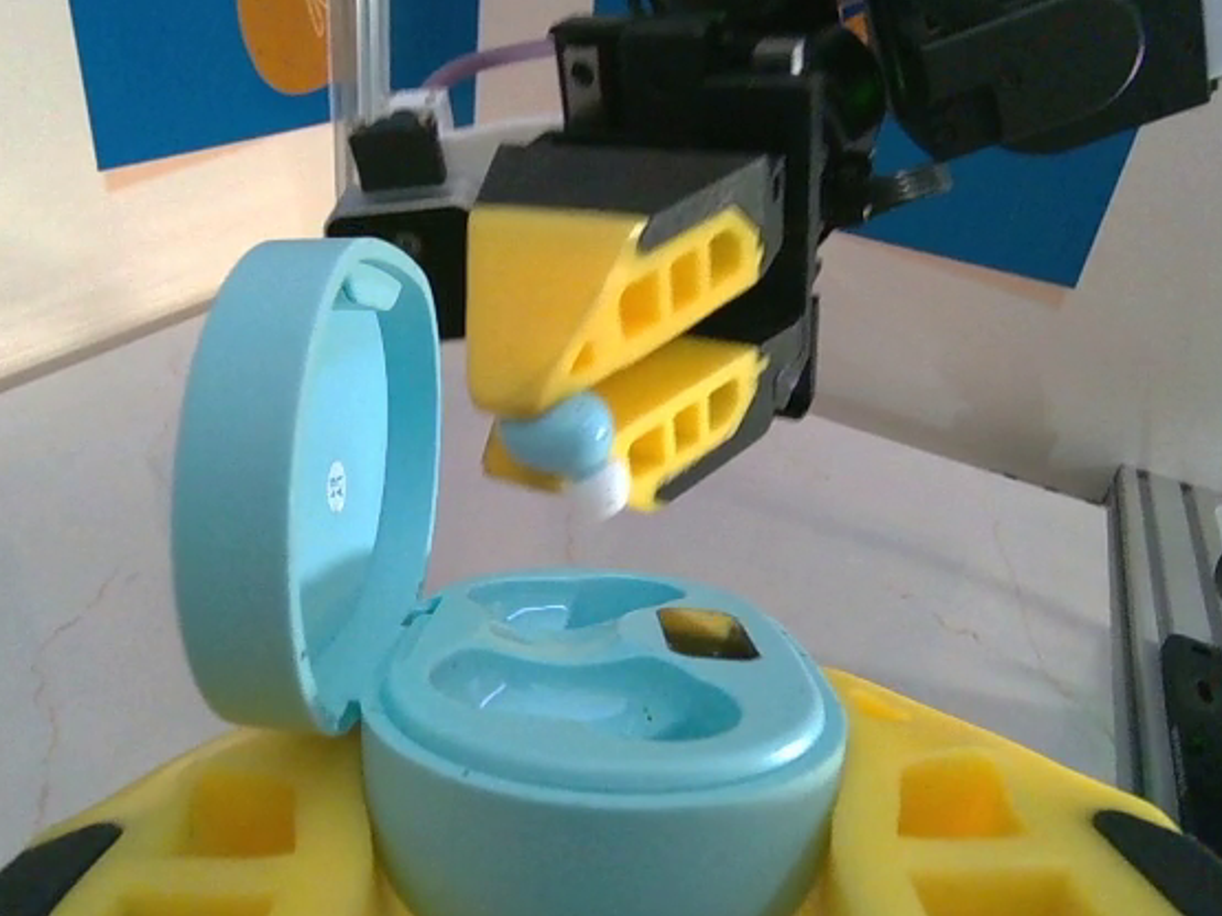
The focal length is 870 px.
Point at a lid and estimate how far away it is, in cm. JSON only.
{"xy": [342, 494], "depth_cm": 9.1}
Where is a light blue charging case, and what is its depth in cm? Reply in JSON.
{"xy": [586, 767], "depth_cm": 5.8}
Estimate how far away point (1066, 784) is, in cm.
6.7
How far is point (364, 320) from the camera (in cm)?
9.0
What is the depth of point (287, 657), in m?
0.062
